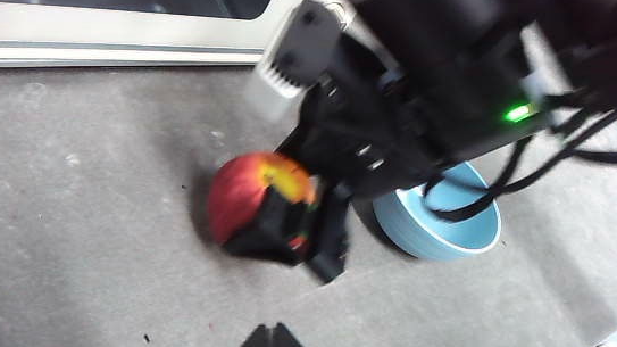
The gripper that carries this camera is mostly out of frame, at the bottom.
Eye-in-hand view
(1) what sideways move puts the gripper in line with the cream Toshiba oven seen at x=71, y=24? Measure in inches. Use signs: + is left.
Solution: 5.4
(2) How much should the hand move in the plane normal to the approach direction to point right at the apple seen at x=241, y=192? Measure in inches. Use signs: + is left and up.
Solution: (0.8, -1.1)
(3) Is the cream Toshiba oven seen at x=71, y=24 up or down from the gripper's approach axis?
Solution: up
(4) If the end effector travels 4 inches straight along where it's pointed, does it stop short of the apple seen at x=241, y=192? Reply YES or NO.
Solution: YES
